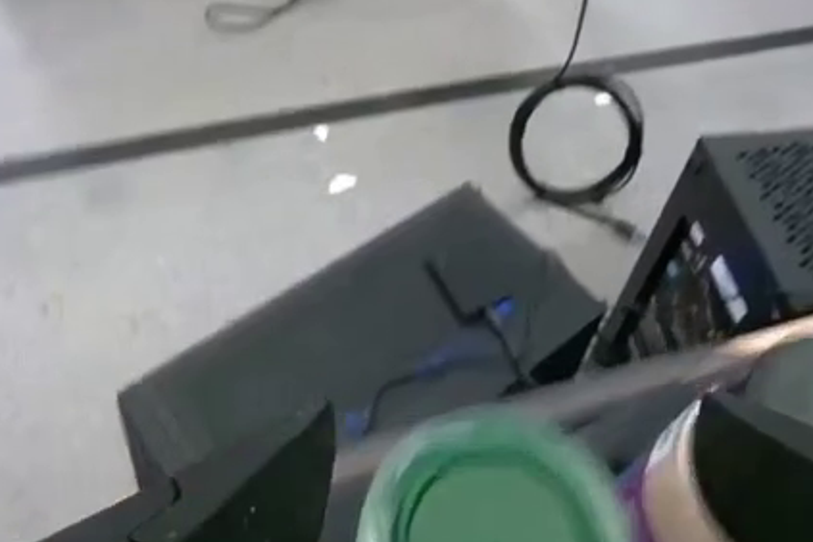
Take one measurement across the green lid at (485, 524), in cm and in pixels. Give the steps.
Real size: about 4.2 cm
Opposite edges: (358, 524), (629, 524)
Size in the image = 629 - 358 = 271 px
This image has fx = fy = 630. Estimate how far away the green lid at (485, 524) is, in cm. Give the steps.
Distance = focal length * real size / size in the image = 630 * 4.2 / 271 = 9.8 cm
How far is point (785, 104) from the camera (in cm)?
163.7
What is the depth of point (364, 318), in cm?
66.3
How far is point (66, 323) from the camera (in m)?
1.191
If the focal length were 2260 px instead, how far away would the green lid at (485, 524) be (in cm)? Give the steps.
Distance = focal length * real size / size in the image = 2260 * 4.2 / 271 = 35.0 cm
